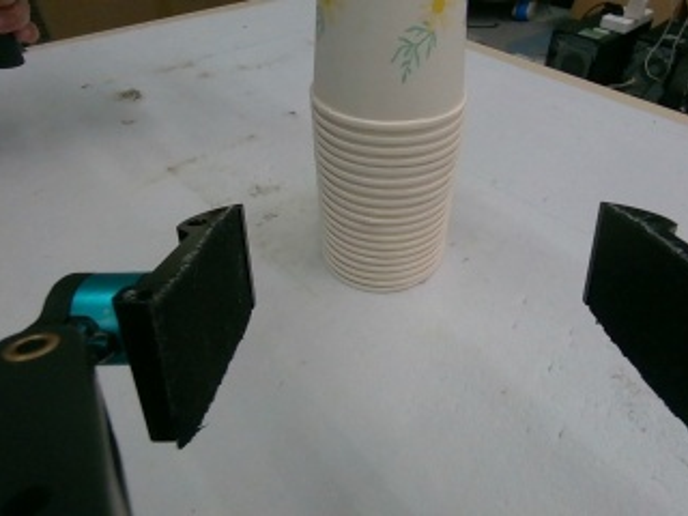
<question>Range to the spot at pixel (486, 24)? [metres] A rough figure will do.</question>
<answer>2.25 metres or so.</answer>
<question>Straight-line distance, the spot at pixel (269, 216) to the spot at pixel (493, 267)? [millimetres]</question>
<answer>roughly 144 millimetres</answer>
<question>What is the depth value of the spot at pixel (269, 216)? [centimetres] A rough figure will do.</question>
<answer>Its depth is about 31 centimetres.</answer>
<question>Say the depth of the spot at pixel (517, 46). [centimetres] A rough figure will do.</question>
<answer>Around 202 centimetres.</answer>
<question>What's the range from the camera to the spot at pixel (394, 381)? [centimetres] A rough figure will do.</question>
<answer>It's about 21 centimetres away.</answer>
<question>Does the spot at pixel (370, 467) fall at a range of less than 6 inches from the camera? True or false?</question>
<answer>false</answer>
